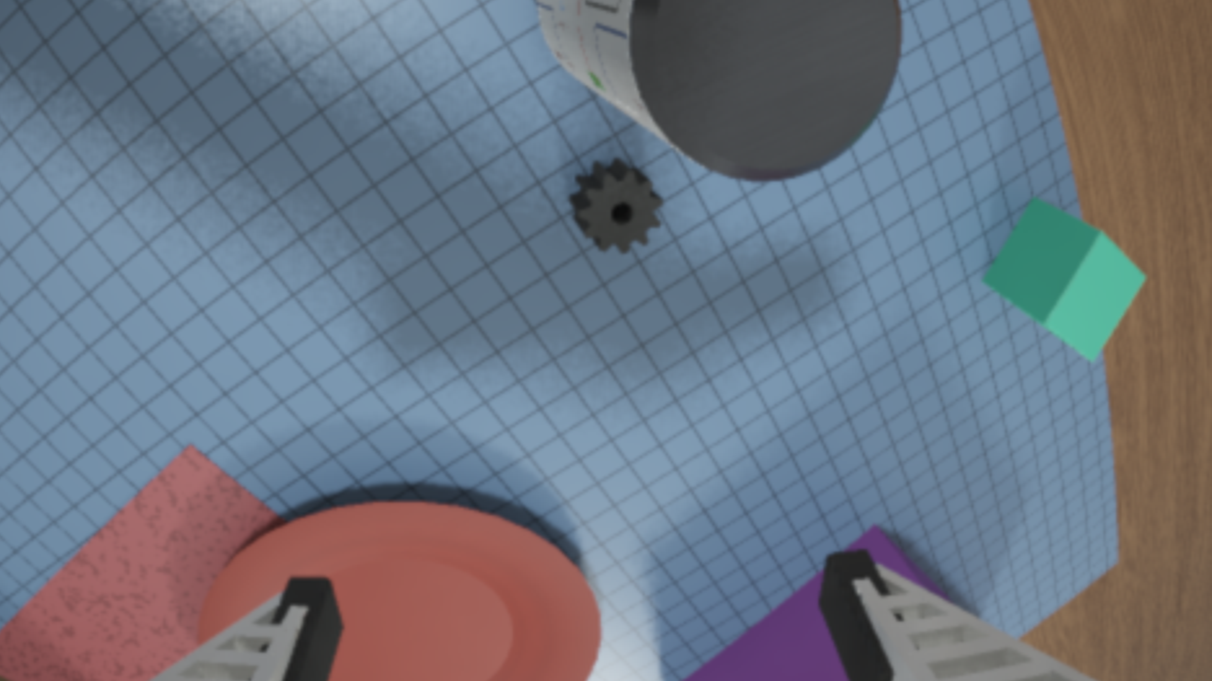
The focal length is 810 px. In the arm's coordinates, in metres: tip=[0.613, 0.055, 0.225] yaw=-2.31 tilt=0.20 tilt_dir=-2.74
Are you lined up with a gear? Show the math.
Gear: at (609, 192)
Where the gripper would land: (473, 237)
Error right in the image ≈ 0.047 m
Error up in the image ≈ 0.018 m
Image right, in the arm's axes = (cos(yaw), sin(yaw)) = (cos(-2.31), sin(-2.31)) = (-0.674, -0.739)
Image up, in the arm's axes = (-sin(yaw), cos(yaw)) = (0.739, -0.674)
Move = error right · image right + error up · image up = 0.047 · (-0.674, -0.739) + 0.018 · (0.739, -0.674) = (-0.018, -0.047) m
Goal = tip + move = (0.613, 0.055) + (-0.018, -0.047) = (0.595, 0.008) m
Length of the move = √((-0.018)² + (-0.047)²) = 0.050 m
Lined up (within 0.02 m)? 0.050 ≥ 0.02, so no
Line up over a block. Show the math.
Block: at (1065, 275)
Where the gripper would land: (473, 237)
Error right in the image ≈ 0.246 m
Error up in the image ≈ -0.023 m
Image right, in the arm's axes = (cos(yaw), sin(yaw)) = (cos(-2.31), sin(-2.31)) = (-0.674, -0.739)
Image up, in the arm's axes = (-sin(yaw), cos(yaw)) = (0.739, -0.674)
Move = error right · image right + error up · image up = 0.246 · (-0.674, -0.739) + (-0.023) · (0.739, -0.674) = (-0.183, -0.166) m
Goal = tip + move = (0.613, 0.055) + (-0.183, -0.166) = (0.430, -0.111) m
Length of the move = √((-0.183)² + (-0.166)²) = 0.247 m
Lined up before moving (within 0.02 m)? 0.247 ≥ 0.02, so no
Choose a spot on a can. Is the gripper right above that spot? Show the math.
Can: at (729, 27)
Where the gripper would land: (473, 237)
Error right in the image ≈ 0.047 m
Error up in the image ≈ 0.085 m
Image right, in the arm's axes = (cos(yaw), sin(yaw)) = (cos(-2.31), sin(-2.31)) = (-0.674, -0.739)
Image up, in the arm's axes = (-sin(yaw), cos(yaw)) = (0.739, -0.674)
Move = error right · image right + error up · image up = 0.047 · (-0.674, -0.739) + 0.085 · (0.739, -0.674) = (0.031, -0.092) m
Goal = tip + move = (0.613, 0.055) + (0.031, -0.092) = (0.644, -0.037) m
Length of the move = √(0.031² + (-0.092)²) = 0.097 m
Lined up (within 0.02 m)? 0.097 ≥ 0.02, so no
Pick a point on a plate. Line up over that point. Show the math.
Plate: at (426, 630)
Where the gripper would land: (473, 237)
Error right in the image ≈ -0.044 m
Error up in the image ≈ -0.191 m
Image right, in the arm's axes = (cos(yaw), sin(yaw)) = (cos(-2.31), sin(-2.31)) = (-0.674, -0.739)
Image up, in the arm's axes = (-sin(yaw), cos(yaw)) = (0.739, -0.674)
Move = error right · image right + error up · image up = -0.044 · (-0.674, -0.739) + (-0.191) · (0.739, -0.674) = (-0.111, 0.161) m
Goal = tip + move = (0.613, 0.055) + (-0.111, 0.161) = (0.502, 0.216) m
Length of the move = √((-0.111)² + 0.161²) = 0.196 m
Lined up before moving (within 0.02 m)? 0.196 ≥ 0.02, so no
